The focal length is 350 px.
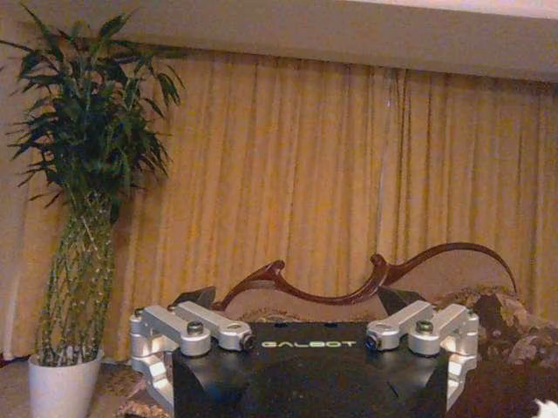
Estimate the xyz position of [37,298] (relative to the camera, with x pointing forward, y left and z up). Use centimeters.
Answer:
(235.7, 170.2, -59.0)

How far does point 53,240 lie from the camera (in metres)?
2.357

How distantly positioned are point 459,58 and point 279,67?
48.48 inches

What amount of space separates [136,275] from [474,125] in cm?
271.5

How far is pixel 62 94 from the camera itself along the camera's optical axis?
5.512 feet

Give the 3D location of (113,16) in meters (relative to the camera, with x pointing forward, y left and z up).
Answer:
(2.047, 1.014, 1.199)

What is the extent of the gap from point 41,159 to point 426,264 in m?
2.612

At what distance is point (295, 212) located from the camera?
2.467 metres

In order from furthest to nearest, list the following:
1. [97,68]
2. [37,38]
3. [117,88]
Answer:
[37,38], [117,88], [97,68]

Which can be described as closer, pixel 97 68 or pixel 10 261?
pixel 97 68

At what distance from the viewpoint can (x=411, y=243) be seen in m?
2.475

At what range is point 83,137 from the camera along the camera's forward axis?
5.389 feet

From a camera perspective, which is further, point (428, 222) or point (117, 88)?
point (428, 222)

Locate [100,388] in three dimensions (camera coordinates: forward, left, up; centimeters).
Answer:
(210.7, 112.4, -109.1)

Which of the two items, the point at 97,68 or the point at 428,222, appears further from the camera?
the point at 428,222

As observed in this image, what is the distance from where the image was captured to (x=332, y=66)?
254.1cm

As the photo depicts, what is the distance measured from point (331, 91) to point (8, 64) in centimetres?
214.1

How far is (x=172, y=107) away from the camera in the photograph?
246.5 cm

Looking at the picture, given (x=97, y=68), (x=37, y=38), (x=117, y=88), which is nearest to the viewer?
(x=97, y=68)

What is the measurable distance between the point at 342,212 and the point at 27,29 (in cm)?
247.3

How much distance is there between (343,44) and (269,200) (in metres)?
1.144

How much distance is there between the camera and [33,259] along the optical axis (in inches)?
93.20

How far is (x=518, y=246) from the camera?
2.510 m
